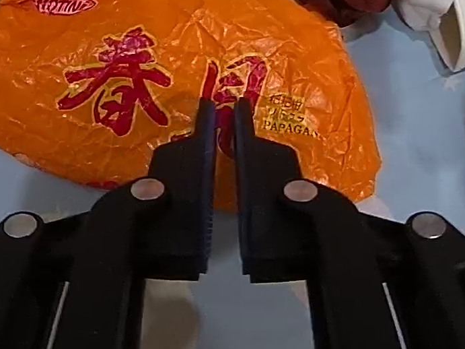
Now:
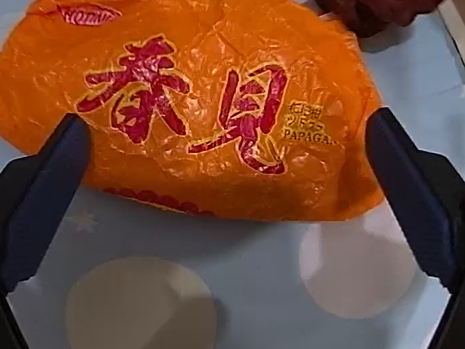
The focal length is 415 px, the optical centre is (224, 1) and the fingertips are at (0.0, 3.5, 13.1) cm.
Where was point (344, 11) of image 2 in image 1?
[318, 1]
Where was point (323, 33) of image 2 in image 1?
[305, 22]
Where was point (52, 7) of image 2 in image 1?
out of view
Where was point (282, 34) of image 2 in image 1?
[262, 24]
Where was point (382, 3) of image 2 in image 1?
out of view
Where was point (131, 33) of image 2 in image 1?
[108, 24]
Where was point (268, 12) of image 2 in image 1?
[248, 1]
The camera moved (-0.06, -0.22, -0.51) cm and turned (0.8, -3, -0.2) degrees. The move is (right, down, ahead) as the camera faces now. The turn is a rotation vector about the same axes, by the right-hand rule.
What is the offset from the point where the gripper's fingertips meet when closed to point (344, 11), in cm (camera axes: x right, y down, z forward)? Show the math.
Same point in image 1: (318, 1)
Lens distortion: small
With the camera's turn undone = (318, 1) rotated by (-0.8, 3, 0.2) degrees = (341, 7)
Parallax in y = 7 - 11 = -4 px, too small to triangulate
Depth ≈ 15.9 cm
Right of the camera = (x - centre x) · depth / focal length = (344 - 224) · 15.9 / 415 = 4.6 cm
Down from the camera = (y - centre y) · depth / focal length = (11 - 1) · 15.9 / 415 = 0.4 cm
From the fingertips = (right, down, depth) - fingertips = (4.6, 0.4, 15.9) - (0.0, 3.5, 13.1) = (4.6, -3.1, 2.8) cm
Between the fingers? no
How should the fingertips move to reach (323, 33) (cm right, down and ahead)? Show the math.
Same point in image 1: (305, 22)
Lens distortion: small
With the camera's turn undone = (305, 22) rotated by (-0.8, 3, 0.2) degrees = (328, 28)
Parallax in x = 328 - 323 = 5 px, too small to triangulate
Depth ≈ 14.4 cm
Right of the camera = (x - centre x) · depth / focal length = (323 - 224) · 14.4 / 415 = 3.4 cm
Down from the camera = (y - centre y) · depth / focal length = (33 - 1) · 14.4 / 415 = 1.1 cm
From the fingertips = (right, down, depth) - fingertips = (3.4, 1.1, 14.4) - (0.0, 3.5, 13.1) = (3.4, -2.4, 1.3) cm
Between the fingers? no
